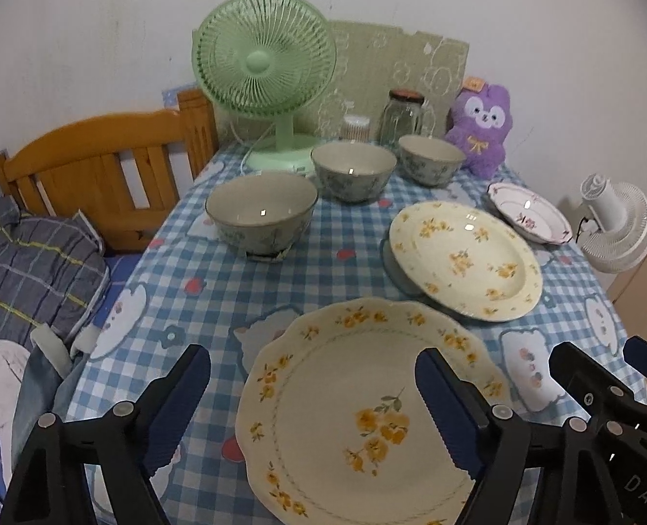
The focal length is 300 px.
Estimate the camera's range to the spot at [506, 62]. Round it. 19 inches.
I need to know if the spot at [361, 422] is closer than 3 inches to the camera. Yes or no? No.
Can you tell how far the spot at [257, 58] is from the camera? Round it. 13 inches.
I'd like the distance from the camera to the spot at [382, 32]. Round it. 18 inches.
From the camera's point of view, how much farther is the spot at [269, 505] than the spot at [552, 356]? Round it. 1 inch.
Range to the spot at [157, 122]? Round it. 22 inches.
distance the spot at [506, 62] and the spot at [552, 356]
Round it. 27 inches.
